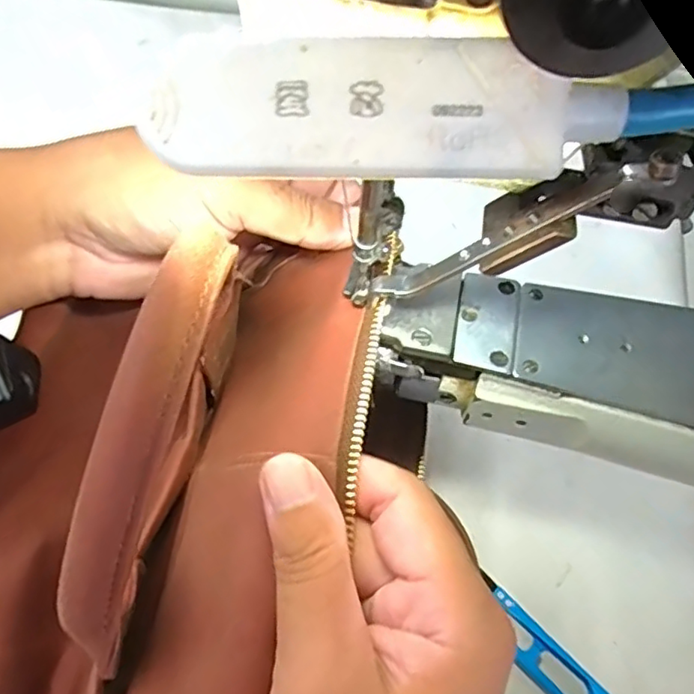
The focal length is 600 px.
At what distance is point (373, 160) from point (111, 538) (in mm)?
94

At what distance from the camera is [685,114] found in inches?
4.40

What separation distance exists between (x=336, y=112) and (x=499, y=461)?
271 millimetres

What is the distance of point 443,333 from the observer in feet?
0.704

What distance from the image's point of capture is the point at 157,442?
0.123 m

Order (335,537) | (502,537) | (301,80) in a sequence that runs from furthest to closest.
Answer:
(502,537) > (335,537) > (301,80)

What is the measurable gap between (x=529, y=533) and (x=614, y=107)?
0.259 meters

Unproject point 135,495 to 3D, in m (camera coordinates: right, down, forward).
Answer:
(-0.044, 0.031, 0.124)

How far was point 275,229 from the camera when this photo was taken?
0.228 meters

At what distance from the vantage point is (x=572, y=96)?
106mm

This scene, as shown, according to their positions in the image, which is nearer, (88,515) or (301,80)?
(301,80)

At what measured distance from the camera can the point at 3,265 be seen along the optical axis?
0.724ft

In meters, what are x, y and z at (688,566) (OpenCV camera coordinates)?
(0.174, 0.112, 0.305)

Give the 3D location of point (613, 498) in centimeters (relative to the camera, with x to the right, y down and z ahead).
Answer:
(14.4, 8.2, 32.4)

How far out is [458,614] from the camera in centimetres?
16.3

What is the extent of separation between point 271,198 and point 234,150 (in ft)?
0.386

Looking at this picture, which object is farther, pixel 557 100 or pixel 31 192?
pixel 31 192

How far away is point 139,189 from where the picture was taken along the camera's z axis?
8.35 inches

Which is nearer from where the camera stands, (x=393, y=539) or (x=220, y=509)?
(x=393, y=539)

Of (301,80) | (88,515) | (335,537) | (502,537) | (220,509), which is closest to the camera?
(301,80)

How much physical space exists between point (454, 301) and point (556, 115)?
0.392 feet

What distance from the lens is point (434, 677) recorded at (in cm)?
15.8
